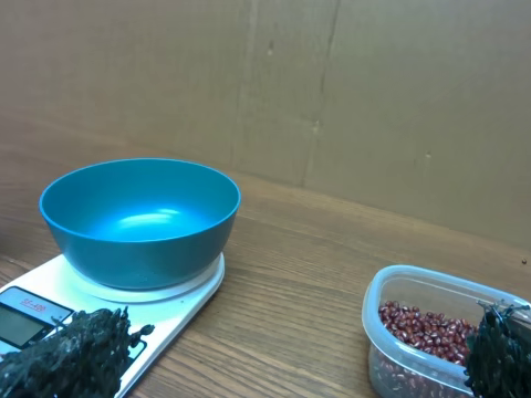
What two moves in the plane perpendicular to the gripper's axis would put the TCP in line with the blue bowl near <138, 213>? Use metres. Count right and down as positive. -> -0.185, 0.110
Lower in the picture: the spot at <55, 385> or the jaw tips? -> the spot at <55, 385>
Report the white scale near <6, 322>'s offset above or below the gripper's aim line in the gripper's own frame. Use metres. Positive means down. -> 0.133
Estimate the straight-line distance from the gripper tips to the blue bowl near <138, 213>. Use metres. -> 0.353
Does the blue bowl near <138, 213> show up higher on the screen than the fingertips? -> yes
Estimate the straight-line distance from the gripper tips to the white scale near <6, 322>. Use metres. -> 0.303
